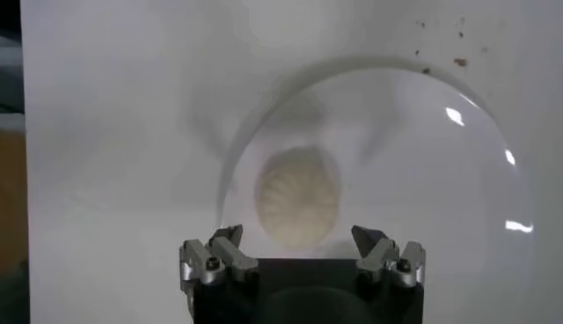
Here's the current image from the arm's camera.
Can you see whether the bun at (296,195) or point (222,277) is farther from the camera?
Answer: the bun at (296,195)
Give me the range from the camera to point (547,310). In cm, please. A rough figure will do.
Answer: 33 cm
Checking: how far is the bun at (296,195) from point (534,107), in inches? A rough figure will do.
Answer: 11 in
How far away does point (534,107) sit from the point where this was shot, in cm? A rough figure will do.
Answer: 32 cm
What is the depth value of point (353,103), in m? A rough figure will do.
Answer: 0.29 m
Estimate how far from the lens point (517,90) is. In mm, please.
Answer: 319 mm
